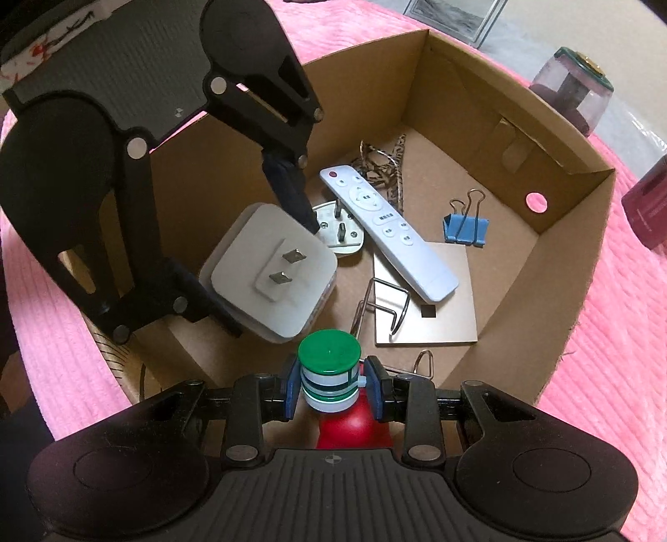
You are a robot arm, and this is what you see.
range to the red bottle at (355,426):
172 mm
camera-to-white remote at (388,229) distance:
235 mm
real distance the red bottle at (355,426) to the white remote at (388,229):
144 mm
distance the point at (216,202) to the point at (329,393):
150 mm
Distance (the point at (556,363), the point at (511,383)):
29 mm
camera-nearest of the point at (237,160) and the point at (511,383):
The point at (511,383)
